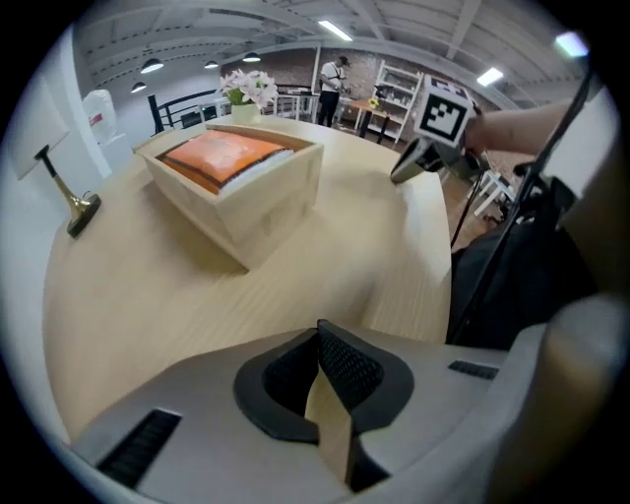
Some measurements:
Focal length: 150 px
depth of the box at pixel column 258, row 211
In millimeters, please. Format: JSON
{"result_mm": 100}
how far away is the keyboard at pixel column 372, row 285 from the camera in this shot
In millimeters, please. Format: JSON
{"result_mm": null}
